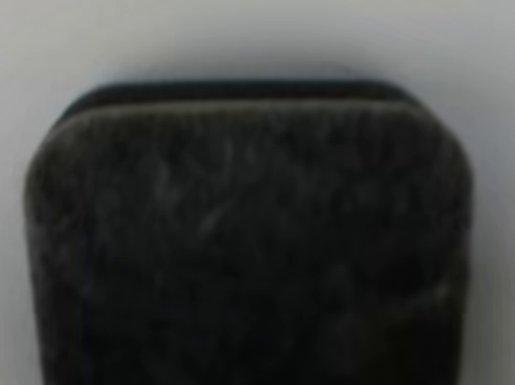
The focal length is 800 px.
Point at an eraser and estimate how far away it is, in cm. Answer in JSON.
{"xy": [247, 371], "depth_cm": 9.1}
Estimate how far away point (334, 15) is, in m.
0.098
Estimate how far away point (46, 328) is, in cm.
9.1
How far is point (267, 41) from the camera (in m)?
0.099
